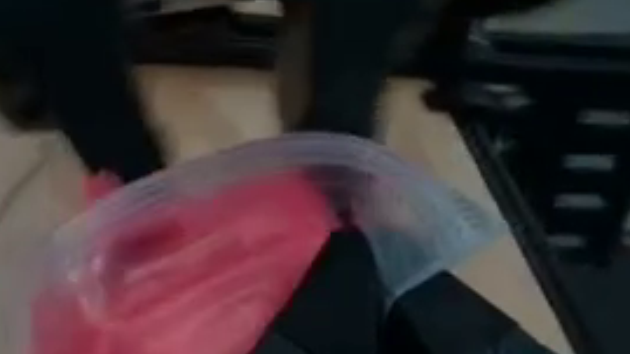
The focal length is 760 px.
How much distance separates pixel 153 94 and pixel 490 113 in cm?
26.2

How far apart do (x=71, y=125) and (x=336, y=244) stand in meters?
0.056

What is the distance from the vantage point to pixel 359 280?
0.286 feet

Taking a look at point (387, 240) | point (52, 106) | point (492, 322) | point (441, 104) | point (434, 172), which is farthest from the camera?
point (441, 104)

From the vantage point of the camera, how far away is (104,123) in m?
0.130

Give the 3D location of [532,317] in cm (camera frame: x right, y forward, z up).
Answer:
(11.4, 40.5, -7.3)

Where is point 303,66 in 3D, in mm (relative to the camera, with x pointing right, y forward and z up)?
(-2, 139, 20)

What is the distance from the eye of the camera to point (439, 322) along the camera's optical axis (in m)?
0.077

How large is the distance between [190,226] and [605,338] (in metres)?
0.336

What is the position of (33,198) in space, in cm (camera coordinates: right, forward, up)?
(-16.5, 44.2, -1.2)

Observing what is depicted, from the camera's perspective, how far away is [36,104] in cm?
13.3

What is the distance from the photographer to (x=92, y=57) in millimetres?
127

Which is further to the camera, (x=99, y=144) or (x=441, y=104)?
(x=441, y=104)

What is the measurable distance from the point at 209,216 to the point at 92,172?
28mm

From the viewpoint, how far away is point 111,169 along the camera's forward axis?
132 millimetres

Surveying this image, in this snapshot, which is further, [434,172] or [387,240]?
[434,172]

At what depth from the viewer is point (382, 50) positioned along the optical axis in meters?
0.138

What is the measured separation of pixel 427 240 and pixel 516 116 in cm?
57.5

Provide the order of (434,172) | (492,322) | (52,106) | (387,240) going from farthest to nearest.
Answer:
(434,172) → (52,106) → (387,240) → (492,322)

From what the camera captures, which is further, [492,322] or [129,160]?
[129,160]

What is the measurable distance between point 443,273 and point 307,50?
0.192 ft

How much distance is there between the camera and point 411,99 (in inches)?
23.95

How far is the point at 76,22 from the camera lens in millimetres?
125
